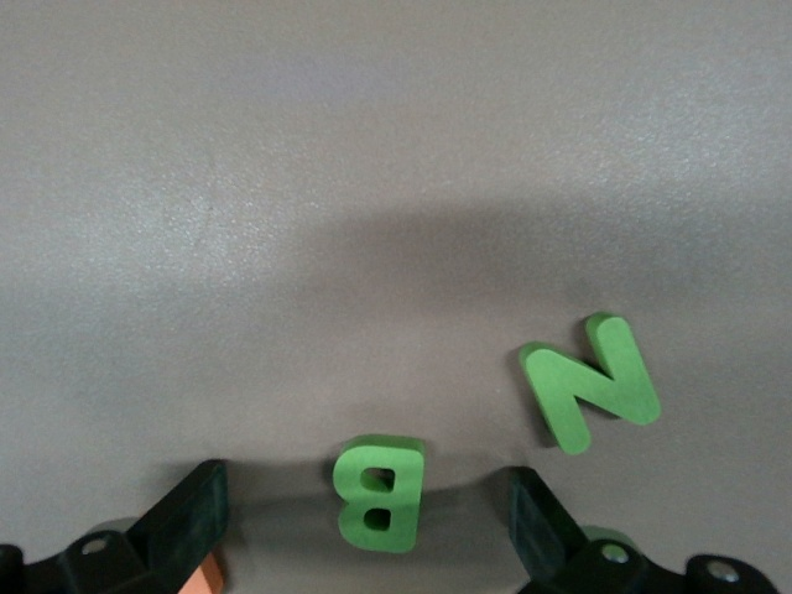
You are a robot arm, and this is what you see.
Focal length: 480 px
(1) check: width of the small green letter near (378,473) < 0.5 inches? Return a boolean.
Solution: False
